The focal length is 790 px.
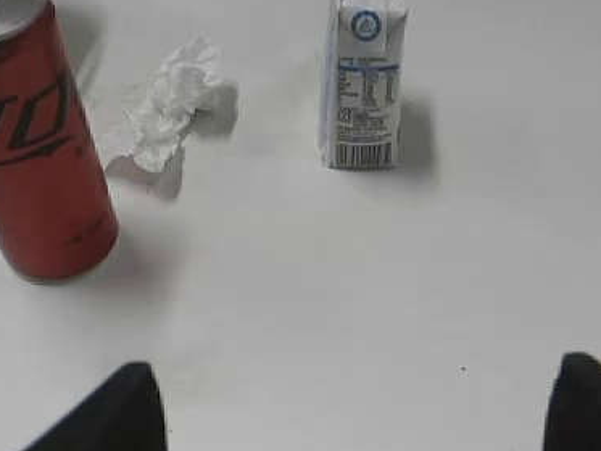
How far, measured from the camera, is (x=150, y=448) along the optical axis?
11.3 centimetres

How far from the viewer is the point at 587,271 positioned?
0.39 metres

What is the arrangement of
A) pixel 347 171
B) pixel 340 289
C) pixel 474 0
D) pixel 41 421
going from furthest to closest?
pixel 474 0, pixel 347 171, pixel 340 289, pixel 41 421

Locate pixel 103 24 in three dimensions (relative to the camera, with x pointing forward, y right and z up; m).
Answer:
(0.522, -0.123, 0.126)

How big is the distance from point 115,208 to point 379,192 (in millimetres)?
139

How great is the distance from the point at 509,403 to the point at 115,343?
18.0cm

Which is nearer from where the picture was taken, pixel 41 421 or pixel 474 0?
pixel 41 421

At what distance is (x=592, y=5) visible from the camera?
54.3 cm

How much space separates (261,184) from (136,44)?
0.471 ft

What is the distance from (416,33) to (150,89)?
179 mm

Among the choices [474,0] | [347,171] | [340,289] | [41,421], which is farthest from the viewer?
[474,0]

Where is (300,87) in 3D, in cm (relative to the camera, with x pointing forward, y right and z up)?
(48.5, 0.0, 8.3)

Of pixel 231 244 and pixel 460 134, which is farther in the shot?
pixel 460 134

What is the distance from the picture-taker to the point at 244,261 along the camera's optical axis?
39.8 centimetres

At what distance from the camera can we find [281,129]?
1.512ft

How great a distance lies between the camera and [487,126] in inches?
18.26

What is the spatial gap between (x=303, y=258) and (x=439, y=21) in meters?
0.22

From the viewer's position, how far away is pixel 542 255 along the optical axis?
0.40 meters

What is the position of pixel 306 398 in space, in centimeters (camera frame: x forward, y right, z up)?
(34.7, 0.3, -7.7)

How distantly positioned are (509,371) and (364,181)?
13.5 cm

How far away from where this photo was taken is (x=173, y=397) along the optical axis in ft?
1.15

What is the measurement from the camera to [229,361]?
14.20 inches

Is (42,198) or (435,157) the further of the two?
(435,157)
